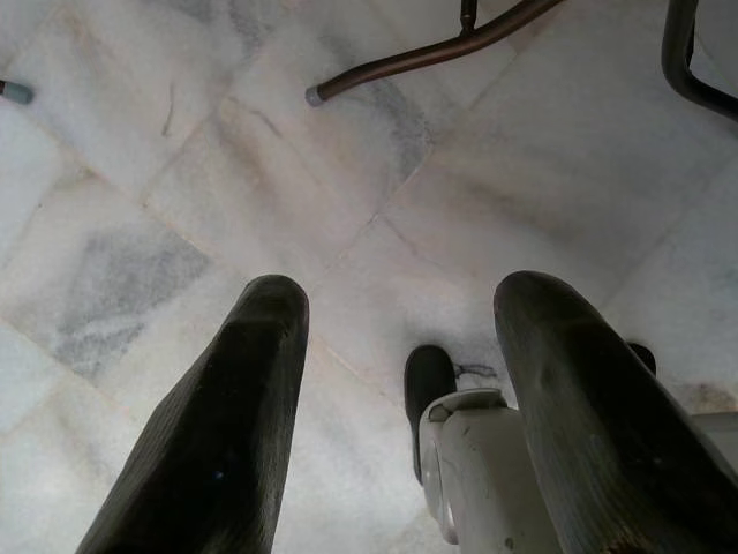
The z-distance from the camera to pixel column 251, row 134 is 673 mm.
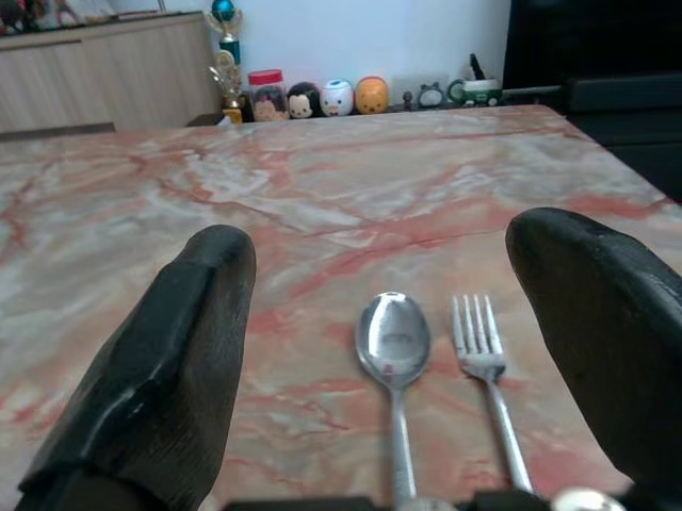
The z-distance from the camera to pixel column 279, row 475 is 185 mm.
